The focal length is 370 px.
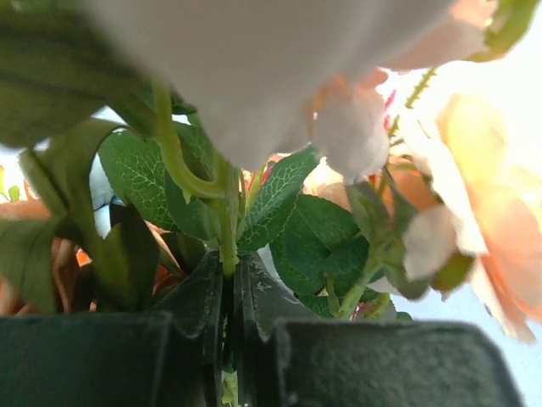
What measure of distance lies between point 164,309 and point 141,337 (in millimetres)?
51

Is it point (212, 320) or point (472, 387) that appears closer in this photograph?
point (472, 387)

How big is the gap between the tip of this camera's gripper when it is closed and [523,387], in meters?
0.57

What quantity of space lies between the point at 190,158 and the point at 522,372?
60.9 centimetres

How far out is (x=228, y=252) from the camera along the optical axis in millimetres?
112

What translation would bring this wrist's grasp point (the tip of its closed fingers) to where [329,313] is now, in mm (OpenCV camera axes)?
(42, 31, 24)

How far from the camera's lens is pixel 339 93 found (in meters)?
0.07

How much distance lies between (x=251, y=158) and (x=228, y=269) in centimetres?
4.4

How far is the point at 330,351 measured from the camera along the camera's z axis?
0.104 feet

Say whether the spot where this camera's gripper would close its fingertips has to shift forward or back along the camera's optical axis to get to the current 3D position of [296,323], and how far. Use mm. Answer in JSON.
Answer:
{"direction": "back", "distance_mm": 115}

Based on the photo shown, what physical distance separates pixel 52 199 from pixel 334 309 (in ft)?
0.41

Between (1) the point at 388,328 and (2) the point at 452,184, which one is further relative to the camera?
(2) the point at 452,184

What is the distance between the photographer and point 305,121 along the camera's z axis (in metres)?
0.08

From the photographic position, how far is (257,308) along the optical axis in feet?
0.27

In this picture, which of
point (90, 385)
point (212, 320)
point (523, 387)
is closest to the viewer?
point (90, 385)

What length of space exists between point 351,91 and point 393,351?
2.12 inches

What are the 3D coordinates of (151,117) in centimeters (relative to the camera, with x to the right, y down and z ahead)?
(-2.8, -2.0, 8.3)

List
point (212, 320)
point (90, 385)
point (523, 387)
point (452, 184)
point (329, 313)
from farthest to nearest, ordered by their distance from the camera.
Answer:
point (523, 387) > point (329, 313) > point (452, 184) > point (212, 320) > point (90, 385)

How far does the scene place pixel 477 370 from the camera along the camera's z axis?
32mm

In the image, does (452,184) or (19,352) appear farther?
(452,184)

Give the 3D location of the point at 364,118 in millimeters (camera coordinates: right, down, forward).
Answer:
(19, -17, 75)

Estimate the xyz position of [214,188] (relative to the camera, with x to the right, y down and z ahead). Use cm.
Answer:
(-1.5, -0.4, 9.8)

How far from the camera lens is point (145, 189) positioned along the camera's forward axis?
0.366 ft

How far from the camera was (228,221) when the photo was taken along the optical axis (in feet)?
0.34

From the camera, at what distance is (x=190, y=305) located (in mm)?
82

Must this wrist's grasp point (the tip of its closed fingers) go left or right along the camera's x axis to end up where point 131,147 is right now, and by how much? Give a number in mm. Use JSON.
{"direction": "left", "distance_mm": 27}
